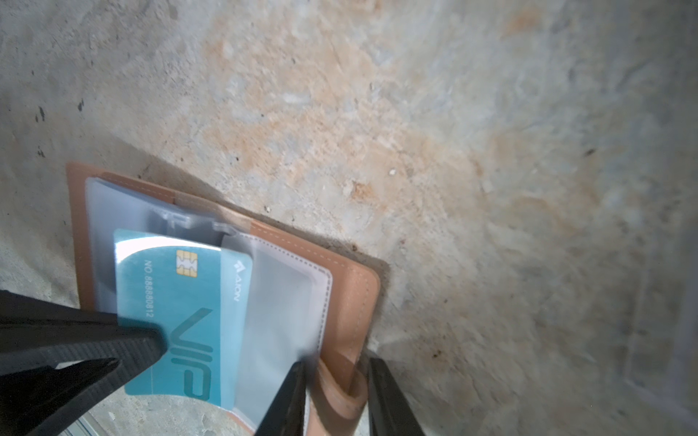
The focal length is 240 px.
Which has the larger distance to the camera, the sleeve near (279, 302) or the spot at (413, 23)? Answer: the sleeve near (279, 302)
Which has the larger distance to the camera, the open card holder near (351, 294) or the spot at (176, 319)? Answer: the spot at (176, 319)
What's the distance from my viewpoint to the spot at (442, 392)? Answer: 9.1 centimetres
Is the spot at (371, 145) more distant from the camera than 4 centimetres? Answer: yes
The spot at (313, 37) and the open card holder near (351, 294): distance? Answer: 8.9 centimetres
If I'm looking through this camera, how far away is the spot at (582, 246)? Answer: 6.7 centimetres
